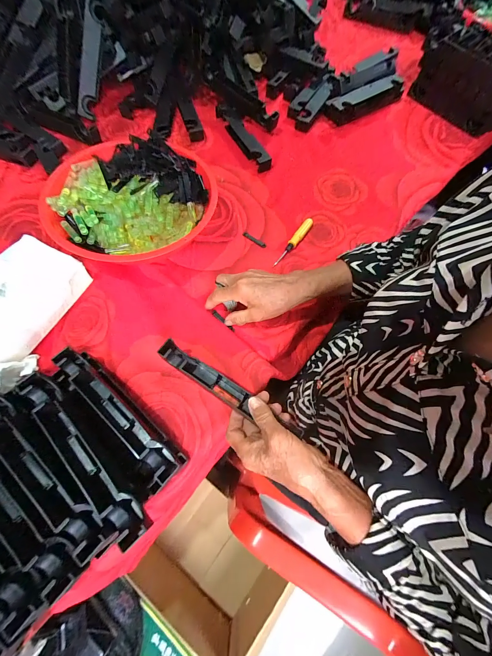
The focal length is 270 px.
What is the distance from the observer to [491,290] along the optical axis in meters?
0.153

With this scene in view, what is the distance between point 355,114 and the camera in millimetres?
621

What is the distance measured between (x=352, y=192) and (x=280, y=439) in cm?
49.4

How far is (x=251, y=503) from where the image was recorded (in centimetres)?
43.3

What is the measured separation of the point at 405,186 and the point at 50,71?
0.753 metres

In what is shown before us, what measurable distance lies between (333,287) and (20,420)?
0.405 metres

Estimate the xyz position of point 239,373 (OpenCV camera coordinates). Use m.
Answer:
(-0.009, 0.062, 0.376)

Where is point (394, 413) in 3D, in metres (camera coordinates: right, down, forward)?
(0.112, 0.064, 0.204)

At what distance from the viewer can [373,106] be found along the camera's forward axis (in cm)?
63.1

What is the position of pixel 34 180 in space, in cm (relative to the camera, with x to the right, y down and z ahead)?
(-39.5, -27.5, 50.6)

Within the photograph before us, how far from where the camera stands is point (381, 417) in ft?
0.702

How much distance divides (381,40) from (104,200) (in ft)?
3.063

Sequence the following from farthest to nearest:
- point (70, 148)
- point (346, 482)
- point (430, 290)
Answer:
point (70, 148) → point (346, 482) → point (430, 290)

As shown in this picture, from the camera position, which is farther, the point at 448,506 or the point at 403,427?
the point at 403,427

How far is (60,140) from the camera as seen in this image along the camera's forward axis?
52.6 centimetres

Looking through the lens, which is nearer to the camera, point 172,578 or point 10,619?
point 10,619

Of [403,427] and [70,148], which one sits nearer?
[403,427]

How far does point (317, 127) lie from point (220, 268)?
0.439 metres

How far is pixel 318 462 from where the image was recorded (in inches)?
10.58

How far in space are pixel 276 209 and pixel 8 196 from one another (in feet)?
1.599

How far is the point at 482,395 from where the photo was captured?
0.501 feet

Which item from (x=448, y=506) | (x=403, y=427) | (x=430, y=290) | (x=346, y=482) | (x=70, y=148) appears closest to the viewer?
(x=448, y=506)

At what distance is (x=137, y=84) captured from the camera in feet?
1.943
